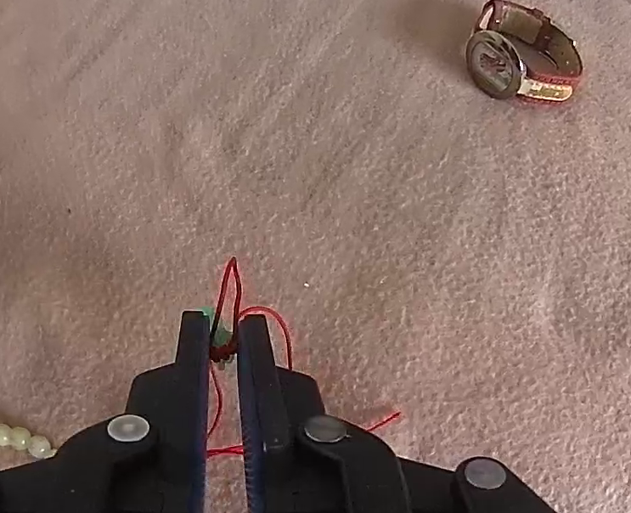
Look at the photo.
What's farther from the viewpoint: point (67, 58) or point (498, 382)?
Point (67, 58).

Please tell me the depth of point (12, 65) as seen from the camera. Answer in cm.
Roughly 22 centimetres.

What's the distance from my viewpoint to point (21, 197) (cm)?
Roughly 18 centimetres.

